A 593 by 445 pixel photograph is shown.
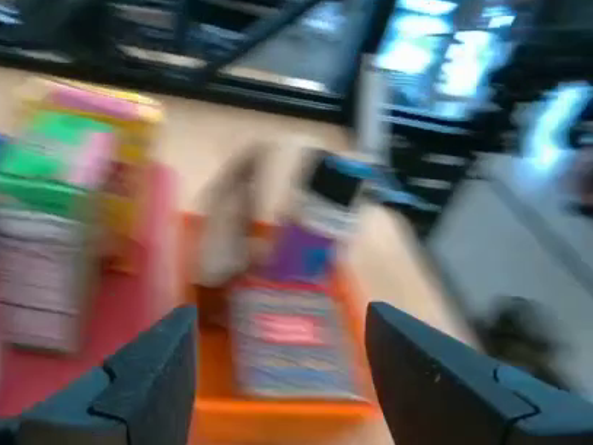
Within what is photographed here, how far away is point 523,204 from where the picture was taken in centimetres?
266.7

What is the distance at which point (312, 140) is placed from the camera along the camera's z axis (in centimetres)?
63.8

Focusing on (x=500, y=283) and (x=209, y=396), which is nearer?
(x=209, y=396)

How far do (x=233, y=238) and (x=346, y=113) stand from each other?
44.9cm

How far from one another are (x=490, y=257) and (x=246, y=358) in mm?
2112

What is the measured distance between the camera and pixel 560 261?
234.6cm

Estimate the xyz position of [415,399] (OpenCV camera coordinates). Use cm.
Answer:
(2.0, 3.1, 8.4)

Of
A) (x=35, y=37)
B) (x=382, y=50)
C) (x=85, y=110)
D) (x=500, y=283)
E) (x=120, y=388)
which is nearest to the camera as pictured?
(x=120, y=388)

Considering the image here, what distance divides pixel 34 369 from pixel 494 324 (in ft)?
1.053

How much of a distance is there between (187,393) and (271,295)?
0.678 ft

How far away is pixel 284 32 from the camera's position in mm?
608

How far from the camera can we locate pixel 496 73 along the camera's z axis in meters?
0.770

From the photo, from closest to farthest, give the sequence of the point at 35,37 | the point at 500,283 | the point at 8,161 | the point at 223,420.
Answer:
the point at 8,161 → the point at 223,420 → the point at 35,37 → the point at 500,283

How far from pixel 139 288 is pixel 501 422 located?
0.984ft

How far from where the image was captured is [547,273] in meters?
2.212

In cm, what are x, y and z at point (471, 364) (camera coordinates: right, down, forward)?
(2.7, 2.2, 7.8)

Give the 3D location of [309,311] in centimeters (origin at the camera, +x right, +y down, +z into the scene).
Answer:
(0.7, 5.4, 29.1)

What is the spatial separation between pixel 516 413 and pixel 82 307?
249mm

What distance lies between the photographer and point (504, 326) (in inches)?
14.28

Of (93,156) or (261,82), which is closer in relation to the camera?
(93,156)

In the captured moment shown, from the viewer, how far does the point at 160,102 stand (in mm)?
603

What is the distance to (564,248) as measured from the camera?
2403mm

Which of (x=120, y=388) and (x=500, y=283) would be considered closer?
(x=120, y=388)
